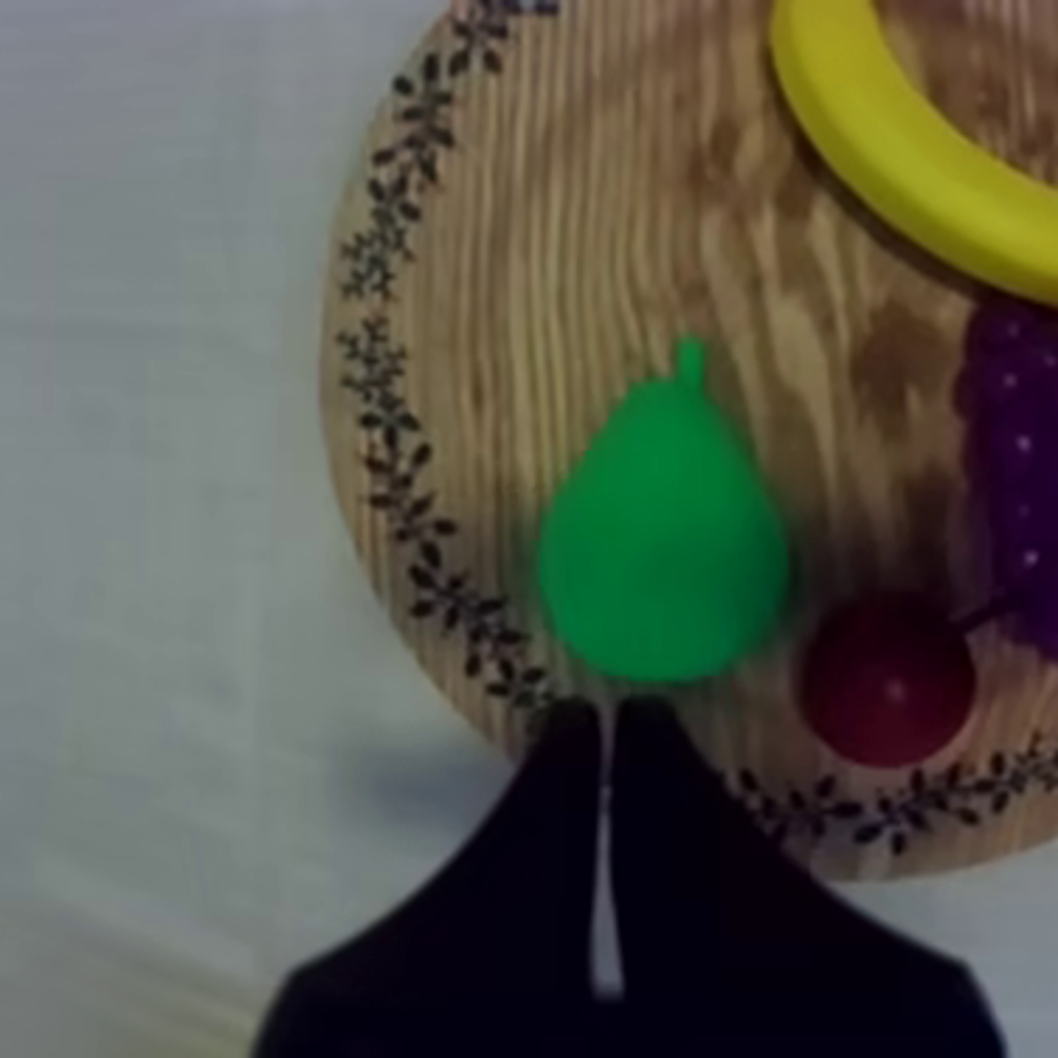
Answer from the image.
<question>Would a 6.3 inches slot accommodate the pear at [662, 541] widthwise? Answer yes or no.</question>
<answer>Yes</answer>
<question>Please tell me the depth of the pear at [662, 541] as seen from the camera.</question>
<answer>Approx. 0.285 meters</answer>
